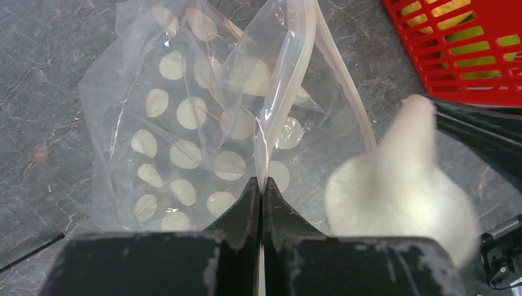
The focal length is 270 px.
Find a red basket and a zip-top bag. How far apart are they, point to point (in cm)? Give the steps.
Red basket: pixel (468, 50), depth ≈ 25.6 cm
Zip-top bag: pixel (185, 118), depth ≈ 29.3 cm
Difference in the image plane ≈ 29.2 cm
Depth difference = 29.3 − 25.6 = 3.7 cm
Straight-line distance = √(difference in the image plane² + depth difference²) = √(29.2² + 3.7²) = 29.4 cm
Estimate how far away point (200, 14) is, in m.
0.285
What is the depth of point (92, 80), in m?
0.274
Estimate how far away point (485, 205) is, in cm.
39.0
